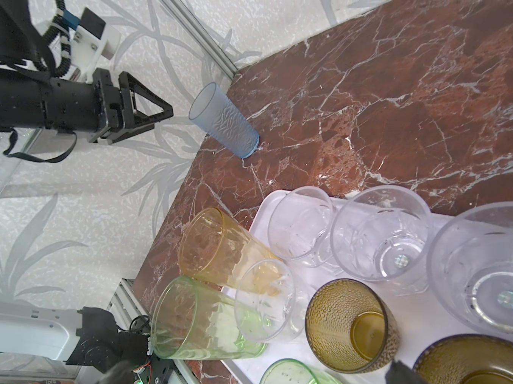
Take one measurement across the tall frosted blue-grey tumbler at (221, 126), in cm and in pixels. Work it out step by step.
Actual size ≈ 7.2 cm
Edge pixels: (212, 136), (238, 110)
Size in pixels = √((238 − 212)² + (136 − 110)²) = 37 px
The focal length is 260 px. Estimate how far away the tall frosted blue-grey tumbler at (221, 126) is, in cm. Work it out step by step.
Depth = focal length × actual size ÷ size in pixels = 260 × 7.2 ÷ 37 = 50.6 cm
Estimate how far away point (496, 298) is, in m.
0.217
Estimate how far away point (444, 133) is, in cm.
30.9
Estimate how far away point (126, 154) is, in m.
0.738
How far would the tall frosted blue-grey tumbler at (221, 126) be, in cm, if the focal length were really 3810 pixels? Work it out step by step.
Depth = focal length × actual size ÷ size in pixels = 3810 × 7.2 ÷ 37 = 741.4 cm
